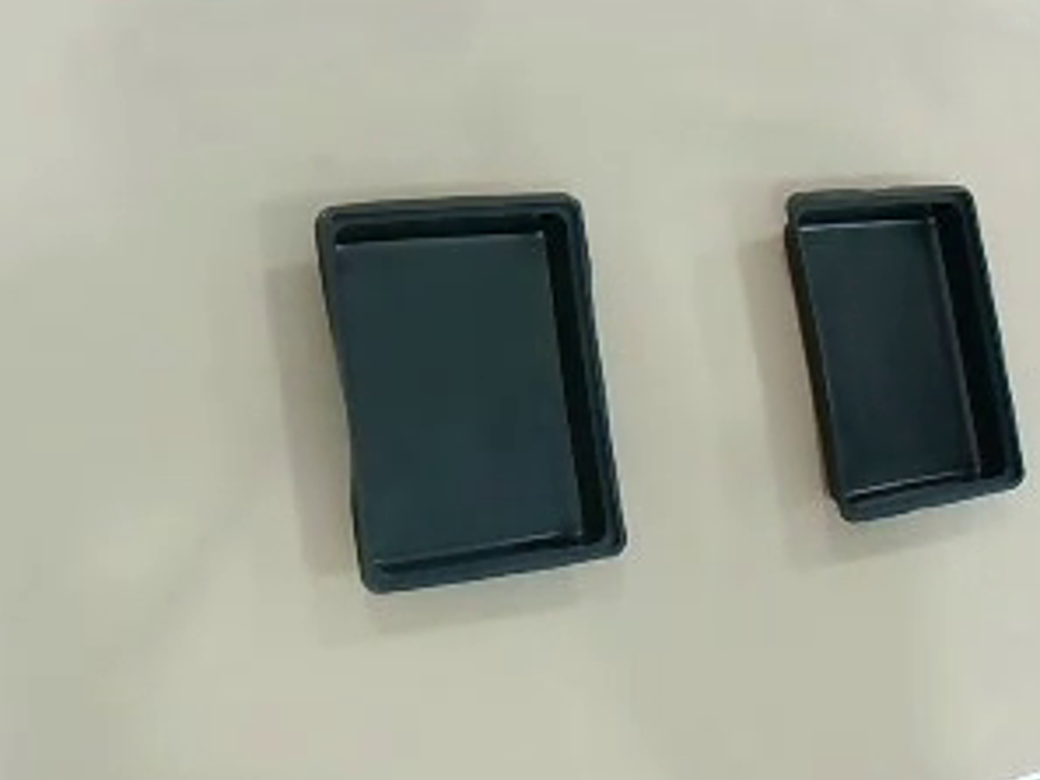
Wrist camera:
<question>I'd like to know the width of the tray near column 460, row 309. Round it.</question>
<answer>13 centimeters.</answer>
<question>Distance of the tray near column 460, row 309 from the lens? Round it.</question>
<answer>64 centimeters.</answer>
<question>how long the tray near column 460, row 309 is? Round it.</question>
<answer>19 centimeters.</answer>
